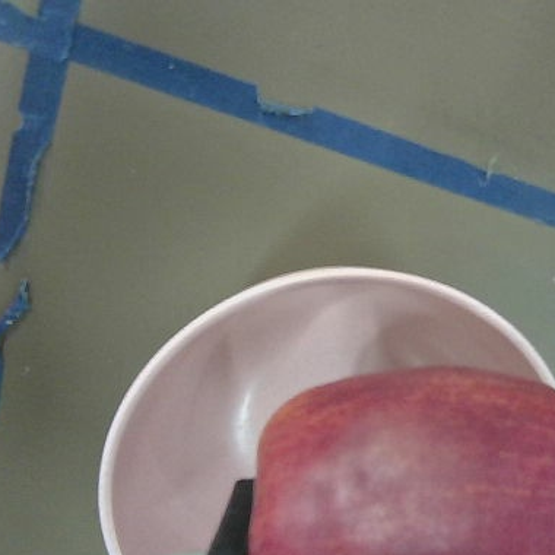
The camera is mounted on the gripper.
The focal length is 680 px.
range to the apple from gripper tips (cm) ... 4.8
